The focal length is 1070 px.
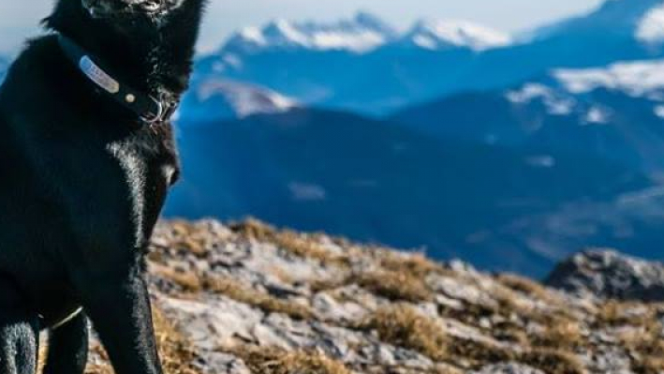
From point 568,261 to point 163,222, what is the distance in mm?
11166

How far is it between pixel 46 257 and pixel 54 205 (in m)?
0.30

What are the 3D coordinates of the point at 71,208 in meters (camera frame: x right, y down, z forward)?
(-1.45, 0.12, 6.01)

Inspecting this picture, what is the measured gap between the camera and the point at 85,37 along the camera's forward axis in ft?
21.3

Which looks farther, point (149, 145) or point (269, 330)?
point (269, 330)

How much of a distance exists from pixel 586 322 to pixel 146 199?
11.5 metres

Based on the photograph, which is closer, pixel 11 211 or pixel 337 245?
pixel 11 211

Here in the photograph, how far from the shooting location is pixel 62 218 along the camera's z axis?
601 cm

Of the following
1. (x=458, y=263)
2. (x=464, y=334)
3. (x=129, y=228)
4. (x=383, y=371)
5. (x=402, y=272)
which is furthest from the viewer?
(x=458, y=263)

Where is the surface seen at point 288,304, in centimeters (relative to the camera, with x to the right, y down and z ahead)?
(-54, 145, 1339)

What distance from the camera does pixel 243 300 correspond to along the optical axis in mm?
13125

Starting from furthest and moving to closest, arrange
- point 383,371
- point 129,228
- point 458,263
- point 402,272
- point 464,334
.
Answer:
point 458,263
point 402,272
point 464,334
point 383,371
point 129,228

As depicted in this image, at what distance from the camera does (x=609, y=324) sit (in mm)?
16690

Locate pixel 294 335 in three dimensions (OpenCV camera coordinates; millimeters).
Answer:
(-431, 1701, 12392)

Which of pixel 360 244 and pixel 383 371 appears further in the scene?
pixel 360 244

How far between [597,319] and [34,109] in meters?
12.5

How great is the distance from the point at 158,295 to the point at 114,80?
6485mm

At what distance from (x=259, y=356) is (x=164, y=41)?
4922 millimetres

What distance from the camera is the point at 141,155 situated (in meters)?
6.24

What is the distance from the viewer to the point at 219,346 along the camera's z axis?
436 inches

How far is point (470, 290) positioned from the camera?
1673 centimetres

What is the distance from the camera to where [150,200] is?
6.30m

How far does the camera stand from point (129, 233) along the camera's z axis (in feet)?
19.8
